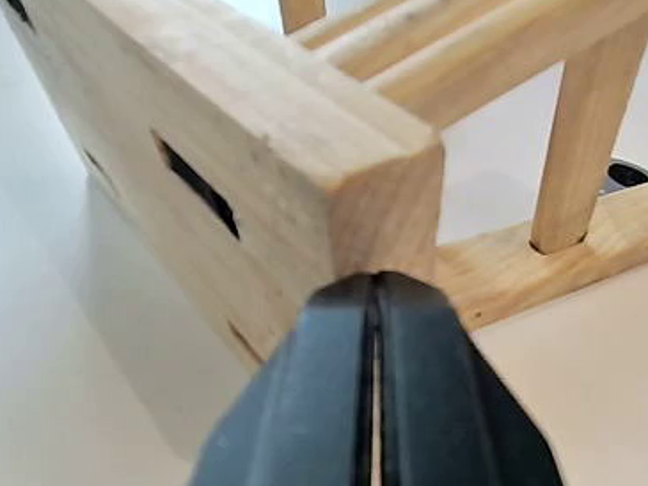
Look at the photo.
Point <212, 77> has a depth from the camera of 11.0 centimetres.
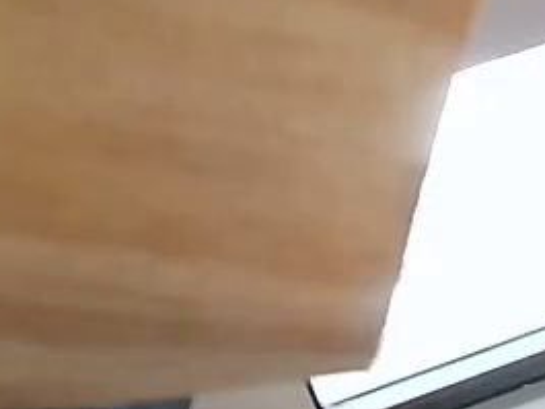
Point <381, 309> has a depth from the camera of 6.7 centimetres.
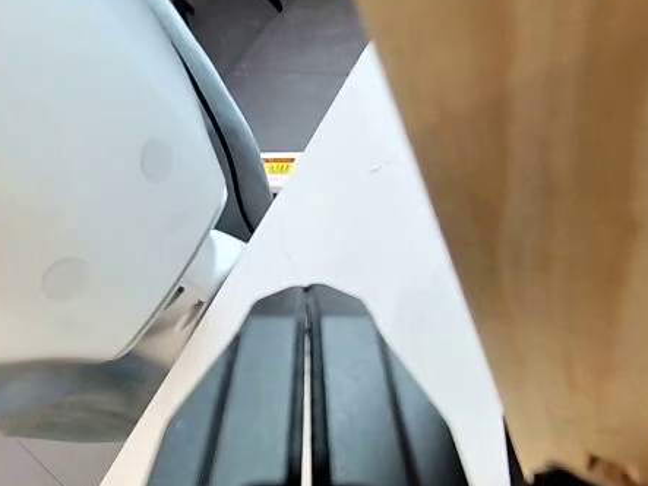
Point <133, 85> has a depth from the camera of 19.8 centimetres.
